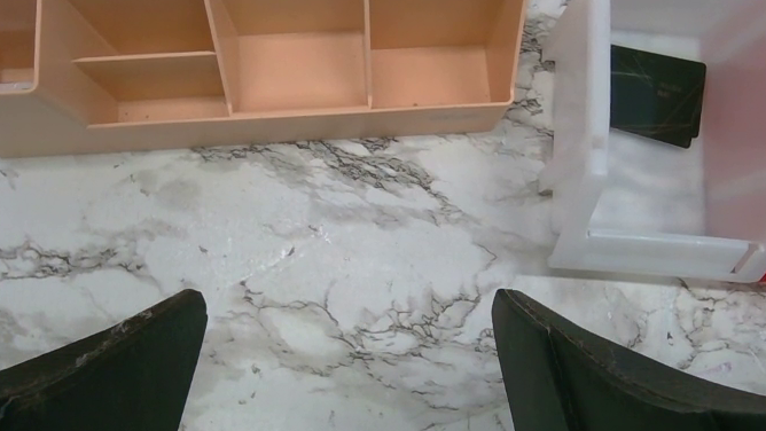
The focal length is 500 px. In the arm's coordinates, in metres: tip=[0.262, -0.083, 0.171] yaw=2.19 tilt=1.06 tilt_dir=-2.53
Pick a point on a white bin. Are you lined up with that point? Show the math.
White bin: at (696, 212)
Going straight down, the gripper lands at: (355, 319)
Gap right in the picture: about 0.219 m
Gap up in the picture: about 0.066 m
Picture right, in the arm's axes = (cos(yaw), sin(yaw)) = (cos(2.19), sin(2.19)) = (-0.580, 0.814)
Picture up, in the arm's axes = (-sin(yaw), cos(yaw)) = (-0.814, -0.580)
Move = gap right * picture right + gap up * picture up = 0.219 * (-0.580, 0.814) + 0.066 * (-0.814, -0.580) = (-0.181, 0.140) m
Target = tip + move = (0.262, -0.083) + (-0.181, 0.140) = (0.081, 0.057) m
Length of the move = sqrt((-0.181)^2 + 0.140^2) = 0.229 m
Lined up (within 0.02 m)? 0.229 >= 0.02, so no
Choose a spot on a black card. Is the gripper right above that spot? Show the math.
Black card: at (655, 80)
Going straight down, the gripper lands at: (355, 319)
Gap right in the picture: about 0.197 m
Gap up in the picture: about 0.154 m
Picture right, in the arm's axes = (cos(yaw), sin(yaw)) = (cos(2.19), sin(2.19)) = (-0.580, 0.814)
Picture up, in the arm's axes = (-sin(yaw), cos(yaw)) = (-0.814, -0.580)
Move = gap right * picture right + gap up * picture up = 0.197 * (-0.580, 0.814) + 0.154 * (-0.814, -0.580) = (-0.240, 0.071) m
Target = tip + move = (0.262, -0.083) + (-0.240, 0.071) = (0.022, -0.012) m
Length of the move = sqrt((-0.240)^2 + 0.071^2) = 0.250 m
Lined up (within 0.02 m)? 0.250 >= 0.02, so no
